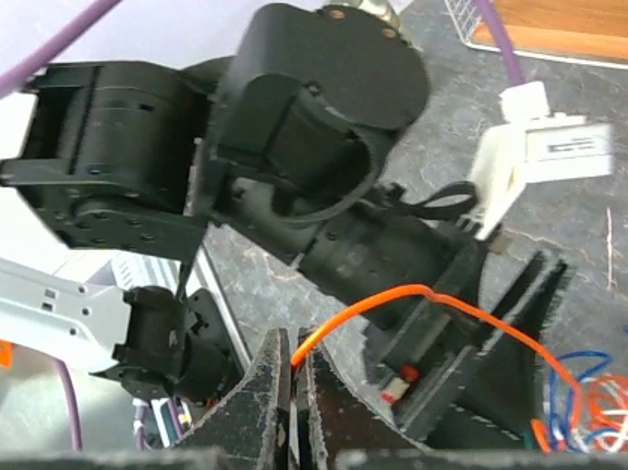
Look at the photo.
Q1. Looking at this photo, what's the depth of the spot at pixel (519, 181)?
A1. 0.258 metres.

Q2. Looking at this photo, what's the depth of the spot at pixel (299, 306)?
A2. 0.579 metres.

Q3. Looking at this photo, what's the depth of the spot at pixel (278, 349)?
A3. 0.130 metres.

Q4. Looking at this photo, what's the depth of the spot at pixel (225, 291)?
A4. 0.639 metres.

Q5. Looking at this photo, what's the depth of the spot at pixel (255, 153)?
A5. 0.234 metres.

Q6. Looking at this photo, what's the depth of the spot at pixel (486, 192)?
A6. 0.272 metres.

